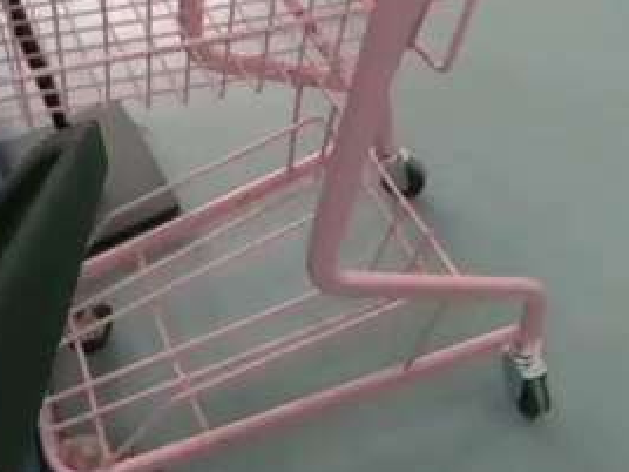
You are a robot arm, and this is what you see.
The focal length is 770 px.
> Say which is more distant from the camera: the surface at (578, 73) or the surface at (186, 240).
Probably the surface at (578, 73).
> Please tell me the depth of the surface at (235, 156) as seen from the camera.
128.6cm from the camera.
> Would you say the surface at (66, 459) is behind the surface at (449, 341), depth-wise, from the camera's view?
No.
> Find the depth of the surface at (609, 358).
108.7cm, roughly.
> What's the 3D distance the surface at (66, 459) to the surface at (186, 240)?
About 38.3cm apart.
